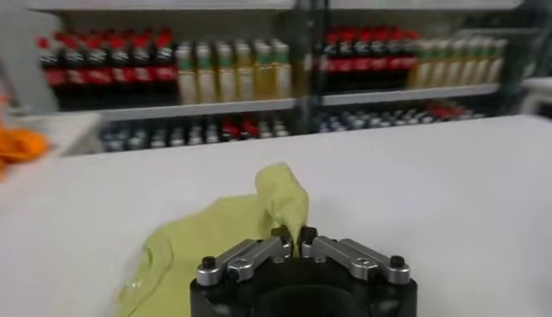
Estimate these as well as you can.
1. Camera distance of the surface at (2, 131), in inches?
approximately 22.4 inches
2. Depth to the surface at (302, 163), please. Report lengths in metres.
approximately 0.544 metres
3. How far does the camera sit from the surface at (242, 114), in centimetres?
approximately 126.0 centimetres
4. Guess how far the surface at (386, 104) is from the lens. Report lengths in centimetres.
approximately 150.6 centimetres
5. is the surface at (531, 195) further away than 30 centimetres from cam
yes
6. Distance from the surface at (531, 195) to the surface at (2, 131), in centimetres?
approximately 98.3 centimetres
